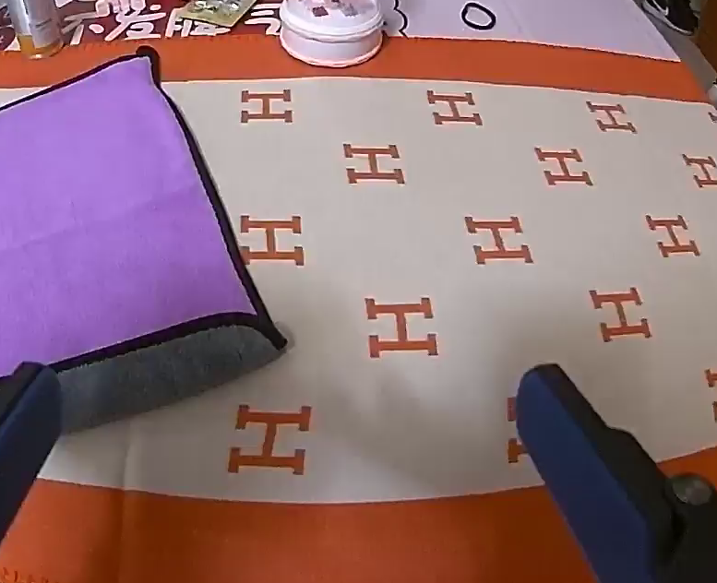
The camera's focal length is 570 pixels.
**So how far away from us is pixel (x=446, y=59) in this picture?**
Roughly 54.1 cm

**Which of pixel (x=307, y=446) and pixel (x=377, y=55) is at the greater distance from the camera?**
Pixel (x=377, y=55)

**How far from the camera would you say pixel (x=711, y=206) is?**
Roughly 47.0 cm

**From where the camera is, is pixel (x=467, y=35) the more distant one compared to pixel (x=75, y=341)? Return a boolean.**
True

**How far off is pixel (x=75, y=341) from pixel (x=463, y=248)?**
Roughly 28.8 cm

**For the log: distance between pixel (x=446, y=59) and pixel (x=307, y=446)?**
Roughly 40.7 cm

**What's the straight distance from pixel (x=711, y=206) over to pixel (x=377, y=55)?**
Roughly 37.1 cm

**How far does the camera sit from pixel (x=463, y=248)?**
Roughly 42.2 cm

